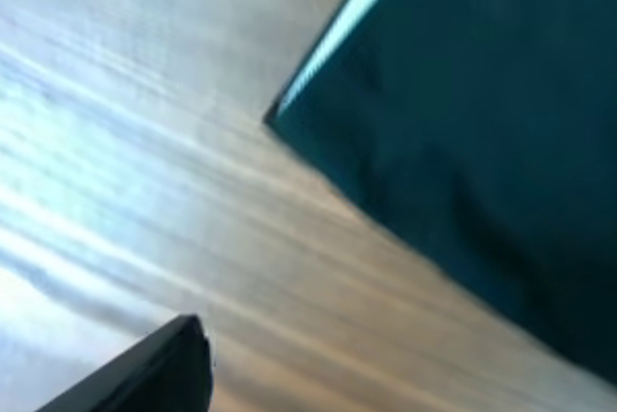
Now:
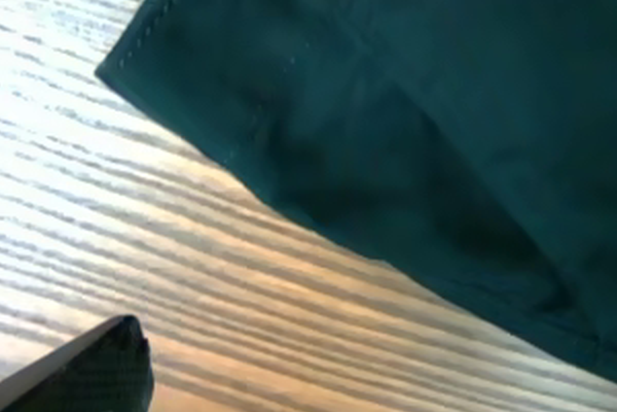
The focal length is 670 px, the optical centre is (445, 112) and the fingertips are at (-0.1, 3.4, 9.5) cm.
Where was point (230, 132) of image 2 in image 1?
[336, 161]
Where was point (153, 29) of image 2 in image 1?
[298, 96]
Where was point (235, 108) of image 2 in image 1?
[341, 142]
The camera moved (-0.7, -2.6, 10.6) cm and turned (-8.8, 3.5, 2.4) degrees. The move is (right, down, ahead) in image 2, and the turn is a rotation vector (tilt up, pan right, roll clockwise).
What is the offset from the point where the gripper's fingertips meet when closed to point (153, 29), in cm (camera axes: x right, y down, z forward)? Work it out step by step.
Match in image 1: (298, 96)
Lens distortion: small
Without the rotation = (298, 96) rotated by (8.8, -3.5, -2.4) degrees = (249, -2)
Disparity in x = 249 − 153 = 96 px
Pixels from centre = 249 − 445 = -196 px
Depth = (focal length × move right − pixels from centre × move ahead) / disparity = (670 × (-0.7) − (-196) × 10.6) / 96 = (-469 − (-2077.6)) / 96 = 1608.6 / 96 = 16.8 cm
Right of the camera = (x − centre x) × depth / focal length = (153 − 445) × 16.8 / 670 = -7.3 cm
Down from the camera = (y − centre y) × depth / focal length = (29 − 112) × 16.8 / 670 = -2.1 cm
Offset = (right, down, depth) − fingertips = (-7.3, -2.1, 16.8) − (-0.1, 3.4, 9.5) = (-7.2, -5.5, 7.3) cm
Between the fingers? no
